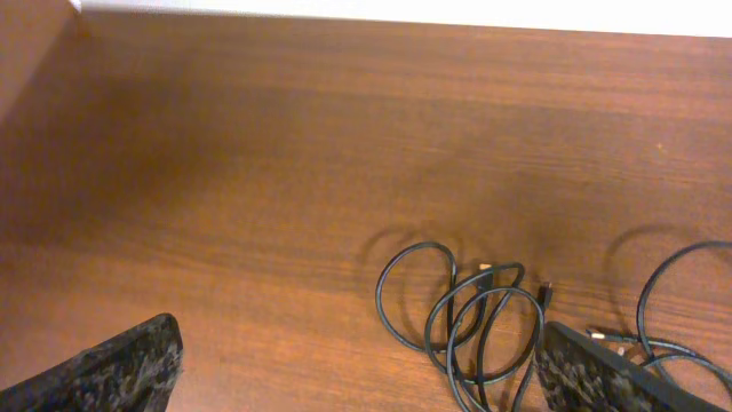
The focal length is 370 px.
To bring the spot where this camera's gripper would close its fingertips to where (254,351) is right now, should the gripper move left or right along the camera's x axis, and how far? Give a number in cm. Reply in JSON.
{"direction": "left", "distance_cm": 11.7}

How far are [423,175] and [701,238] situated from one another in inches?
12.30

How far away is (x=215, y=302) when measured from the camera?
413mm

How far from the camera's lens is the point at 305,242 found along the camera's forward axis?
0.436 metres

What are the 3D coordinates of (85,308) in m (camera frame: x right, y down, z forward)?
(-0.323, 0.117, 0.420)

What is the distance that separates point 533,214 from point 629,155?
0.151 metres

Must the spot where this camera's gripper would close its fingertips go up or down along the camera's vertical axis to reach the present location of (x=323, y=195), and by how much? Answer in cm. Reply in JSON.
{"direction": "up", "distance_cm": 4.8}

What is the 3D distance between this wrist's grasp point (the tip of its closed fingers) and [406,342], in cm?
30.4

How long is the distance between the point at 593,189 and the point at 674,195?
0.295 feet

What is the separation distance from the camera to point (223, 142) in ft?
1.656

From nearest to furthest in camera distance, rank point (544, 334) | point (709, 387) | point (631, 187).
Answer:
point (544, 334) < point (709, 387) < point (631, 187)

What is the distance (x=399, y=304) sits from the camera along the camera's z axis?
15.70 inches

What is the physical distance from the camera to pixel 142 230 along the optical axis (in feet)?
1.499

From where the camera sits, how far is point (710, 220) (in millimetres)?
412

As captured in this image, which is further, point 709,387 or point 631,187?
point 631,187

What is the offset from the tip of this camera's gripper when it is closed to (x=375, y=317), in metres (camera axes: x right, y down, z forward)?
(0.010, 0.084, 0.300)

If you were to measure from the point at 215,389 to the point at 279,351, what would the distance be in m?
0.073

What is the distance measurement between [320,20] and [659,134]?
1.657 ft

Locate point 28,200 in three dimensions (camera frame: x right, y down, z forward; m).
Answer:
(-0.450, -0.008, 0.487)

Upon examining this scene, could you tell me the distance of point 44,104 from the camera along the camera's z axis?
1.832ft

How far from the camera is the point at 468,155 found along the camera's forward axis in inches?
18.47

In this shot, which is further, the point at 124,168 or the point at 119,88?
the point at 119,88

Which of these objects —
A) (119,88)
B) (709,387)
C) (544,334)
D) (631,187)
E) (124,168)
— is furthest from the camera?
(119,88)

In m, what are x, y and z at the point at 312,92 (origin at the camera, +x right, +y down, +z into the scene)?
(-0.078, -0.163, 0.531)

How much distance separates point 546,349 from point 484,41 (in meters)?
0.548

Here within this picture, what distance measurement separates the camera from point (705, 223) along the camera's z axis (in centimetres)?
41.1

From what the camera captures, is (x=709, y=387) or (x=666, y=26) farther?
(x=666, y=26)
